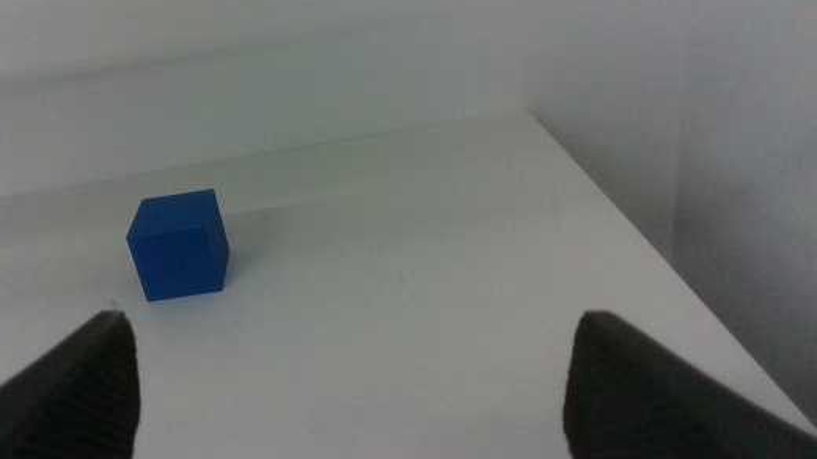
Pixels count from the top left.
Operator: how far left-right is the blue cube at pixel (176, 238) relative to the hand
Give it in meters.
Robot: For the blue cube at pixel (176, 238): 0.094 m left.
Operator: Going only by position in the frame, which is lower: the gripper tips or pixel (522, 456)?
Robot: Pixel (522, 456) is lower in the frame.
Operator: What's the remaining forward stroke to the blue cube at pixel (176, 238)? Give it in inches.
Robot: 11.9 in more.
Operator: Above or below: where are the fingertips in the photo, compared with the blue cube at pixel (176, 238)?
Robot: In the photo, the fingertips are below the blue cube at pixel (176, 238).
